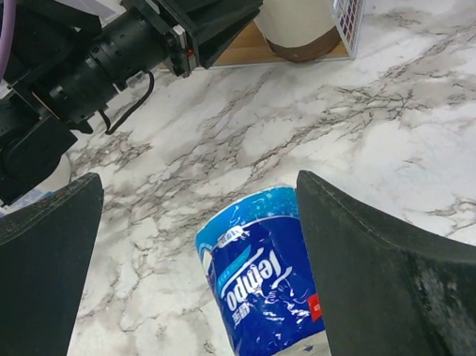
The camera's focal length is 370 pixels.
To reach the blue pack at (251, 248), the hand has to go right.
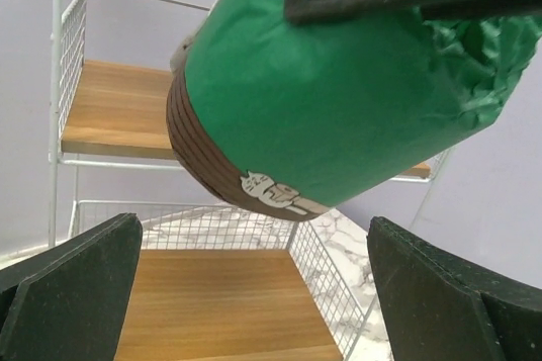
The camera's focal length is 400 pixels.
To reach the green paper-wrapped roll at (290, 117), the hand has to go right.
